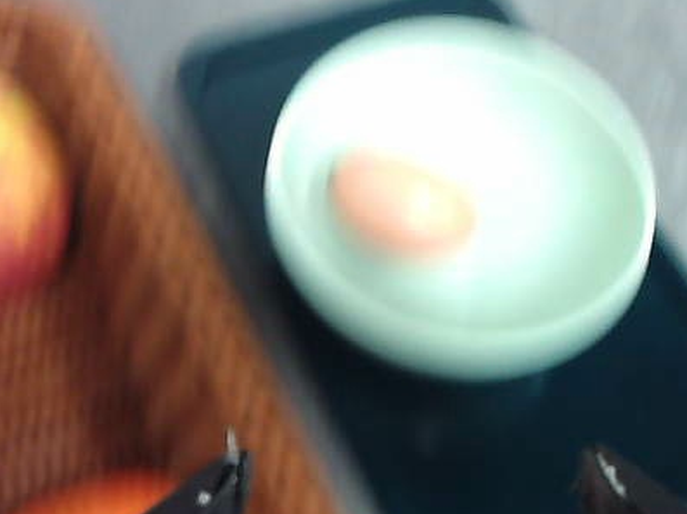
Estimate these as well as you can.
On the image's horizontal axis, does the egg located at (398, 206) fall left or right of the wicker basket located at (127, 364)? Return JSON.

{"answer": "right"}

Going by the photo, to move the wicker basket located at (127, 364) to where the bowl located at (468, 99) is, would you go right or left? Return JSON.

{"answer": "right"}

To land on the bowl located at (468, 99), should the wicker basket located at (127, 364) move up or down on screen? Return JSON.

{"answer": "up"}

Picture-wise, does getting the wicker basket located at (127, 364) to the egg require moving it down or up? Return JSON.

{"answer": "up"}

